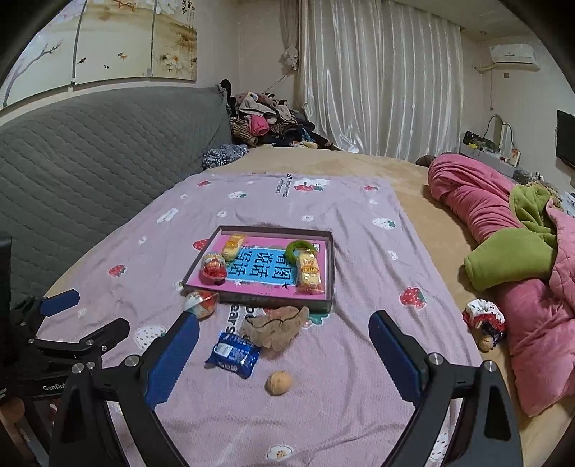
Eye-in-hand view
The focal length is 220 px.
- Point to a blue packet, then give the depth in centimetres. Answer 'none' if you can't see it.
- [233, 354], 29.6 centimeters
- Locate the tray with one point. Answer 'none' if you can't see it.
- [329, 273]
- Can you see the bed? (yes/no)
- Yes
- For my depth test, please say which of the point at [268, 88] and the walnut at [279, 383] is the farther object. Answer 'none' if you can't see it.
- The point at [268, 88]
